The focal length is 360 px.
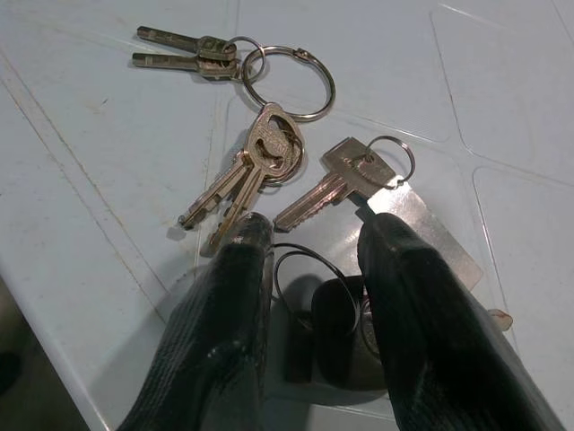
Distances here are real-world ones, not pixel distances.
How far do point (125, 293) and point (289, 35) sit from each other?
13.2 centimetres

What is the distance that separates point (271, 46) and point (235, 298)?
12.9 cm

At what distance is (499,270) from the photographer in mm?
141

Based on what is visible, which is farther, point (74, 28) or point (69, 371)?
point (74, 28)

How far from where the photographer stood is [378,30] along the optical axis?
0.628ft

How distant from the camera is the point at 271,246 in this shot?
100 millimetres

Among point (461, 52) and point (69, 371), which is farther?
point (461, 52)

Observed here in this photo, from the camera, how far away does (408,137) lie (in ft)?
0.53

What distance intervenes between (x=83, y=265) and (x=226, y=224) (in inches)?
1.66

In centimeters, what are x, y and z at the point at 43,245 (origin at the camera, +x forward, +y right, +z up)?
(10.2, -6.8, -1.0)

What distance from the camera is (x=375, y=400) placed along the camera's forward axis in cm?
10.4

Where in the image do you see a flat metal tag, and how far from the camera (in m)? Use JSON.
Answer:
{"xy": [421, 224], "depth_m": 0.137}

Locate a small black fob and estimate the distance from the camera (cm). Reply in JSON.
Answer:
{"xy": [340, 328], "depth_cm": 10.3}

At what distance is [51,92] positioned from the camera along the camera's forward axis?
12.4 cm

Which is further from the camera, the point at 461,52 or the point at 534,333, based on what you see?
the point at 461,52

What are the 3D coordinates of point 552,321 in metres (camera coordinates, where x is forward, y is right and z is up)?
(0.138, 0.100, -0.042)

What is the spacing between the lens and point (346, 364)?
0.10 metres

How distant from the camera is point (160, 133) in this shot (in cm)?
12.9

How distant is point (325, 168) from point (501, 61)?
149mm
